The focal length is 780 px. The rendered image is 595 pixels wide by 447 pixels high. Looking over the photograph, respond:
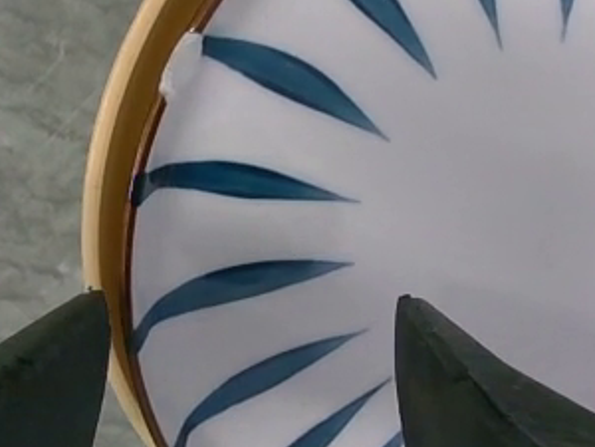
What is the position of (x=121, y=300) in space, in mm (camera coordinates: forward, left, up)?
(156, 35, -15)

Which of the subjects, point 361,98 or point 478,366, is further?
point 361,98

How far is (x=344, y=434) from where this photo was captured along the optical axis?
0.616 feet

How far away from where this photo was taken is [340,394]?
0.604ft

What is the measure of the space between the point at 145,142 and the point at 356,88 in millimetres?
45

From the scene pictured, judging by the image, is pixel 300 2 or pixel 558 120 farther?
pixel 558 120

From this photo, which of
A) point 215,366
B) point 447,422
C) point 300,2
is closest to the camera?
point 447,422

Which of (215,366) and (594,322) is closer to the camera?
(215,366)

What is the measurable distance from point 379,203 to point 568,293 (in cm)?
5.7

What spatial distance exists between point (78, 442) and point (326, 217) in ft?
0.23

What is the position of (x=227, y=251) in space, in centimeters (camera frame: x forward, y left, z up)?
(16.4, 1.5, -0.6)

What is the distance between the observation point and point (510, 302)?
19.0cm

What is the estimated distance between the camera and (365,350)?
0.599ft

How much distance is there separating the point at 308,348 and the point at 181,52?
0.07 meters

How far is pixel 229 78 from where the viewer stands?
151mm

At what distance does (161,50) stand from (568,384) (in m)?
0.13

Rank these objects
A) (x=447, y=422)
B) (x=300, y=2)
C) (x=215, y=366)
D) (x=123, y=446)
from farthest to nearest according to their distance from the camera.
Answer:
(x=123, y=446) > (x=215, y=366) > (x=300, y=2) > (x=447, y=422)

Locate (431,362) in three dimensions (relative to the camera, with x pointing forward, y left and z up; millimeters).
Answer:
(111, -19, -20)

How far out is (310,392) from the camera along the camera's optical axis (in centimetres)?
18.2

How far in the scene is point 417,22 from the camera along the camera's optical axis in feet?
0.52

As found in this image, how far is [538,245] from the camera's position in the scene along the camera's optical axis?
186 mm

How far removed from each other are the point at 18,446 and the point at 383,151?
3.87 inches

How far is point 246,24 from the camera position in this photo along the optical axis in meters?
0.15
